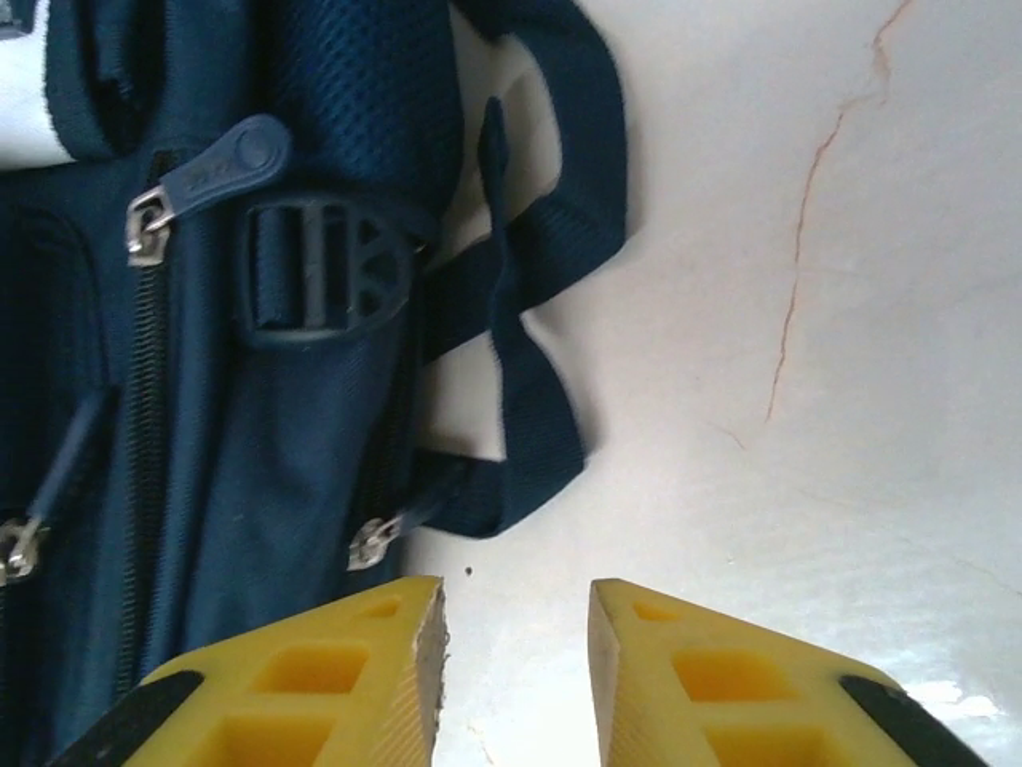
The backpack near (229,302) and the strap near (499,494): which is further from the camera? The strap, I'd say.
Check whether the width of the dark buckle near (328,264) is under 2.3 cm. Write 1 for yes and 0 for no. 0
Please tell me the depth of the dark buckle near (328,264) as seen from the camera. Its depth is about 13.3 cm.
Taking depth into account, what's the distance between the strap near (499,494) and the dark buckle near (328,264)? roughly 8.3 cm
